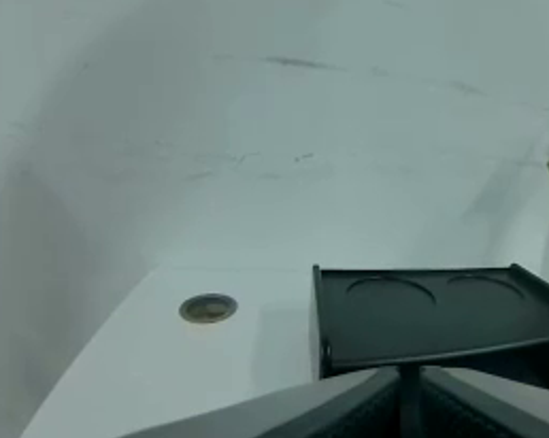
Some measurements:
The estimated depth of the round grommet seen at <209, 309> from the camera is 38.8 cm.
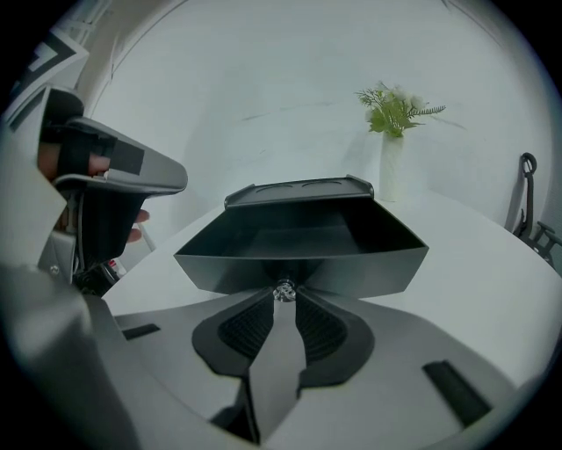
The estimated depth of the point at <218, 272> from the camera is 12.4 cm.
